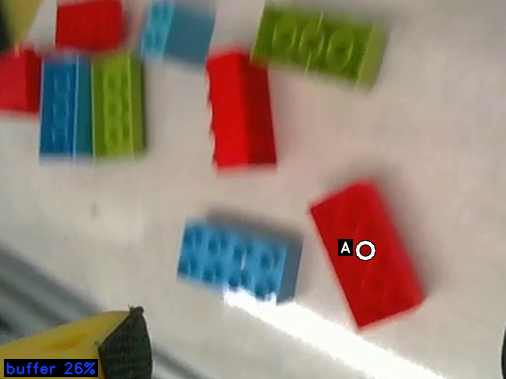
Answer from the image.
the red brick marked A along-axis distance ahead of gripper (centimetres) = 14.7
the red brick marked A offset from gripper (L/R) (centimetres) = right by 2.1
